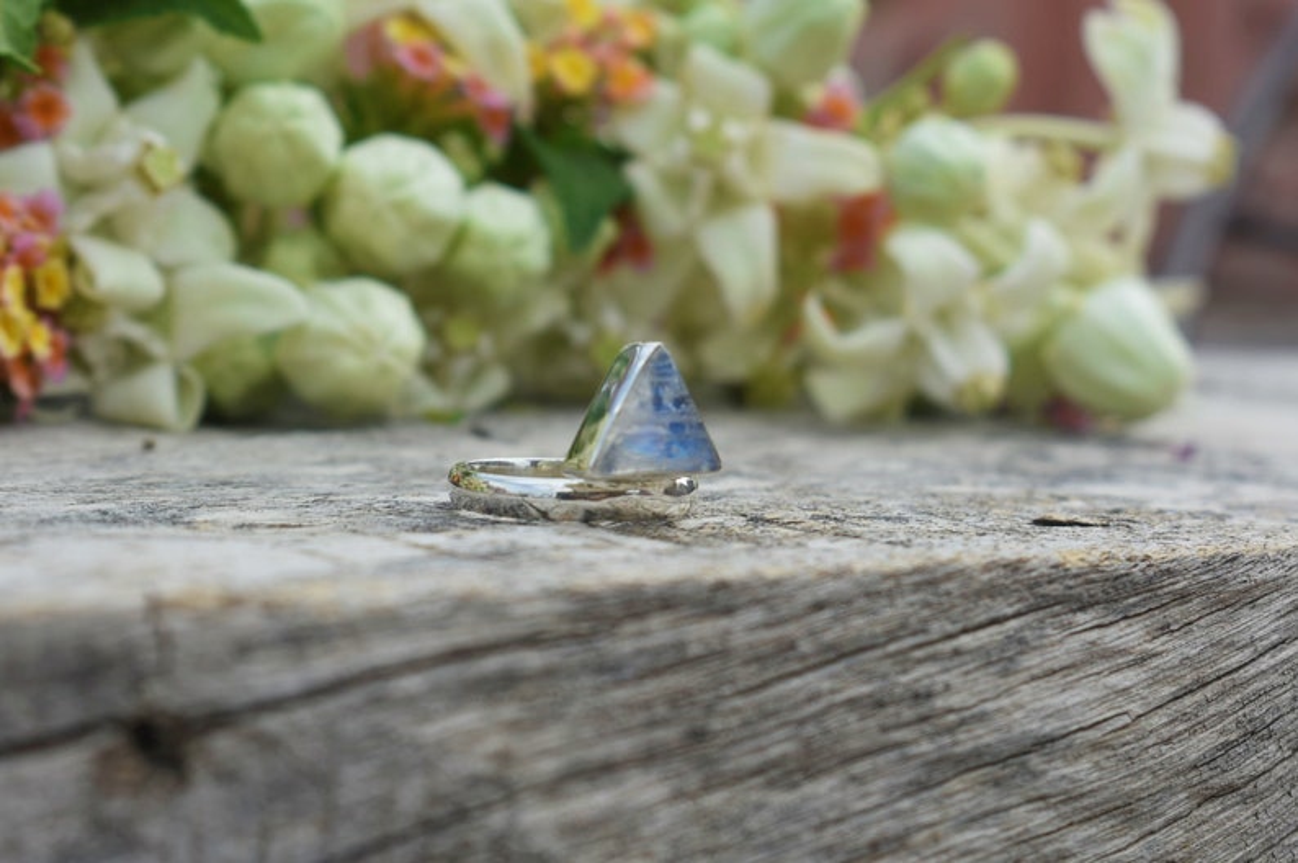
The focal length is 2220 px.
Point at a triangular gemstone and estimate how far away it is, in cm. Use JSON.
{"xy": [643, 422], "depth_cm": 18.2}
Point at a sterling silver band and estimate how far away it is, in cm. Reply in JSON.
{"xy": [564, 491], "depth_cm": 18.1}
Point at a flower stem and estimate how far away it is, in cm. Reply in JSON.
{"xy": [1053, 129], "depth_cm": 31.2}
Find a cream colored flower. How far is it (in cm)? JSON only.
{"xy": [731, 174], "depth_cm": 27.8}
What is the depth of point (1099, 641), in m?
0.176
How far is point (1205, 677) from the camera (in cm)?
18.2
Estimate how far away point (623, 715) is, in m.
0.159
